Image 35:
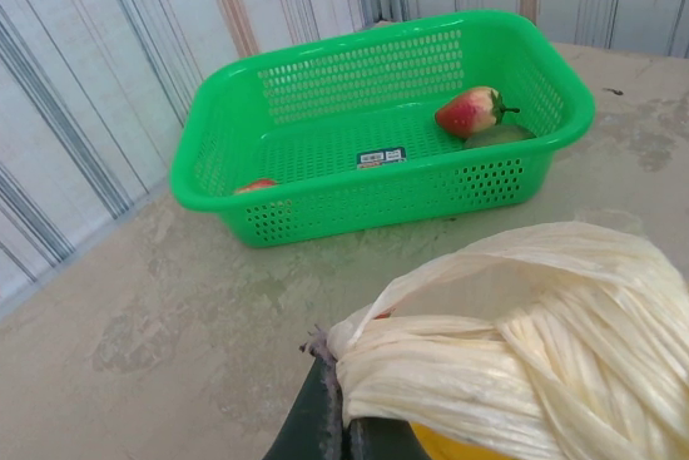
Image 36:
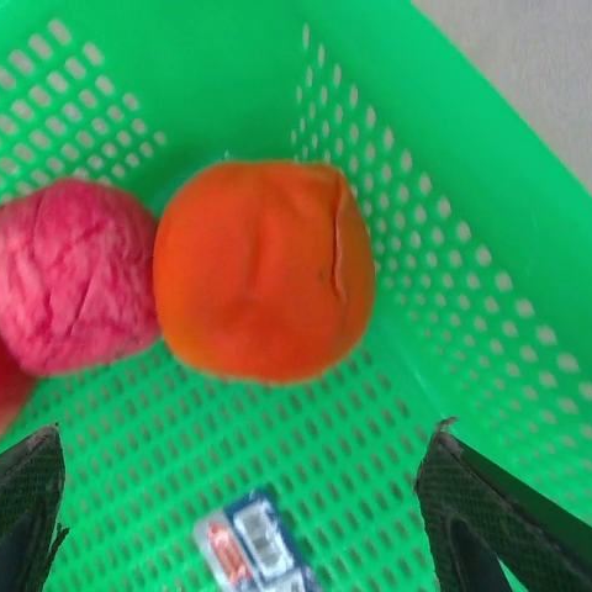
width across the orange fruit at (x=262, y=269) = 66 mm
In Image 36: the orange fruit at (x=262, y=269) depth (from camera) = 133 mm
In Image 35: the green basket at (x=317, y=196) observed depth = 417 mm
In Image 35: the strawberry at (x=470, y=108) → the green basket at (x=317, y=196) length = 201 mm
